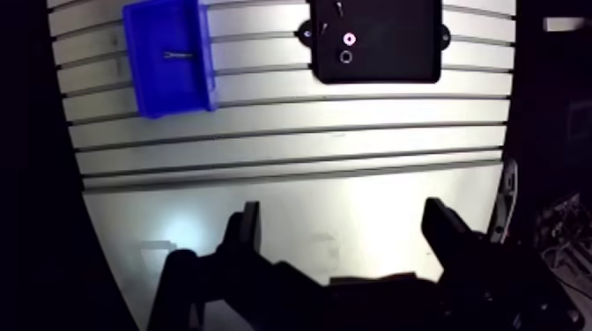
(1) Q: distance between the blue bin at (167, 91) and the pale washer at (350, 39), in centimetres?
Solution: 28.3
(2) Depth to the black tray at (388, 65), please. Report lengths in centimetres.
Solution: 48.2
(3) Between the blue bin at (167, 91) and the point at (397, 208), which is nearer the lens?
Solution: blue bin at (167, 91)
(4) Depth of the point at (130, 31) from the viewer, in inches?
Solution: 15.0
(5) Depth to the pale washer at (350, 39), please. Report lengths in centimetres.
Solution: 46.2
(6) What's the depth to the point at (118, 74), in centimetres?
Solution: 46.8
